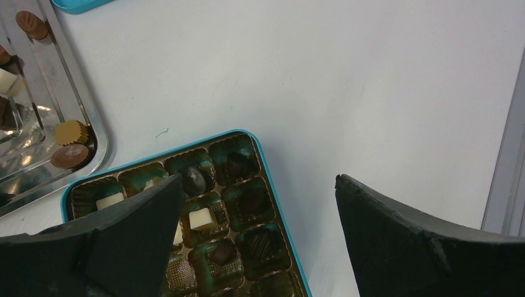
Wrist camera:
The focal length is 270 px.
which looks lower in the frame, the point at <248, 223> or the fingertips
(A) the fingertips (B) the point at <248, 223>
B

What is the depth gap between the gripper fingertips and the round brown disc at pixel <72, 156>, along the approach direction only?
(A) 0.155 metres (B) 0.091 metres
B

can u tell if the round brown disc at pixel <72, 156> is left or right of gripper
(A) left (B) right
A

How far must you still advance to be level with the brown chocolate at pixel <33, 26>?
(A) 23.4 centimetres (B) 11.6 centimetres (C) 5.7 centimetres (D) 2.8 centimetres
A

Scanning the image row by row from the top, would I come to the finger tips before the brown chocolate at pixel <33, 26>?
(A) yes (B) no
B

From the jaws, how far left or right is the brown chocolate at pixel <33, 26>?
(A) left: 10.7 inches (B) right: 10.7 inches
A

